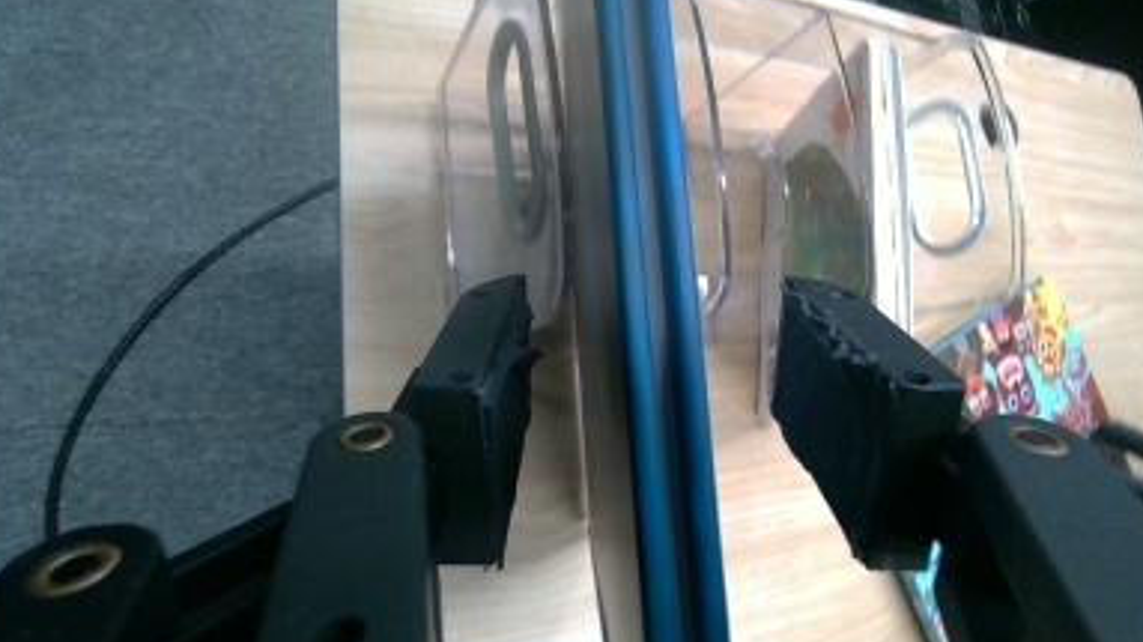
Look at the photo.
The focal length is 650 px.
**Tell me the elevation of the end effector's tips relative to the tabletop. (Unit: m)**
0.231

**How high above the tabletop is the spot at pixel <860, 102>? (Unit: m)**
0.121

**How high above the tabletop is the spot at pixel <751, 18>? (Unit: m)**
0.110

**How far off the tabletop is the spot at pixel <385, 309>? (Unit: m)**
0.000

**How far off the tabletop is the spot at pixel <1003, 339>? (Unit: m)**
0.022

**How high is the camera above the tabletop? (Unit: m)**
0.326

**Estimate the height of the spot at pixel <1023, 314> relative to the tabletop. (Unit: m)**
0.022

